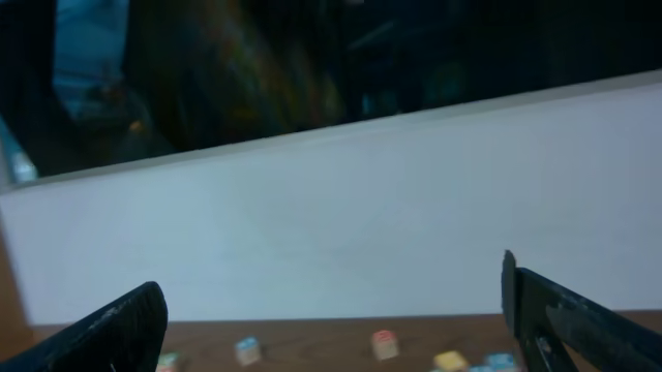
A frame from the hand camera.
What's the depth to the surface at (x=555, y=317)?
~7.3 centimetres
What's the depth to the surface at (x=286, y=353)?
~58.0 centimetres
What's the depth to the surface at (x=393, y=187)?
~61.0 centimetres
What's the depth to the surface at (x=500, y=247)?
~58.6 centimetres
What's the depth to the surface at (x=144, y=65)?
~76.0 centimetres
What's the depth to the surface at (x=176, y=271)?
~74.3 centimetres
